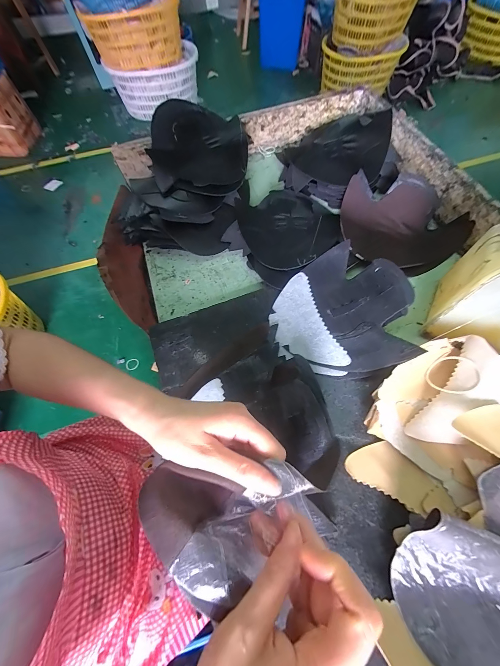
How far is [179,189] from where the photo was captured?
0.46 metres

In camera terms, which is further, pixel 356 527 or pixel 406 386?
pixel 406 386

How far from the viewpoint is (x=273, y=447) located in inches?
8.16

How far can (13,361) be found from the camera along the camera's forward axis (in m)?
0.27

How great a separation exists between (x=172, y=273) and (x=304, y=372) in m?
0.29

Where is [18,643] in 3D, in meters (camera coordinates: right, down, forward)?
(-0.153, 0.206, 0.172)

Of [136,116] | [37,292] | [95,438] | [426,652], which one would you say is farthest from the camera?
[136,116]

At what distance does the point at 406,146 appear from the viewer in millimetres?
487

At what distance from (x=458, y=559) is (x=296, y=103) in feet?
2.41

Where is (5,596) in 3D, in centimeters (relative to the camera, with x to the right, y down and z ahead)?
(-16.7, 18.0, 17.6)

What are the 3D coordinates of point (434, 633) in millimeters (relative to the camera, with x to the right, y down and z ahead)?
(156, 254, 218)

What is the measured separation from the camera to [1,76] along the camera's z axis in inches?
61.40

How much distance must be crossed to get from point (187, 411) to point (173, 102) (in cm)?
57.2

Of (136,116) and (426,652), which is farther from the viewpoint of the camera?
(136,116)

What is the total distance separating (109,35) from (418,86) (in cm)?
216.3

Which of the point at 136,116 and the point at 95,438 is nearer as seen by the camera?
the point at 95,438

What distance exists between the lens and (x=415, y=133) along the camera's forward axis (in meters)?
0.46

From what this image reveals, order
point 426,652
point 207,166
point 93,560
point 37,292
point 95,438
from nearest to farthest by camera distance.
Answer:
1. point 426,652
2. point 93,560
3. point 95,438
4. point 207,166
5. point 37,292

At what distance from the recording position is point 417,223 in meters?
0.45

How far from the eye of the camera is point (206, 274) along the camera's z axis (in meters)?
0.45

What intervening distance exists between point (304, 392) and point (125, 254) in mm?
413

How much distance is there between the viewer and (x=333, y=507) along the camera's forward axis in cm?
28.0
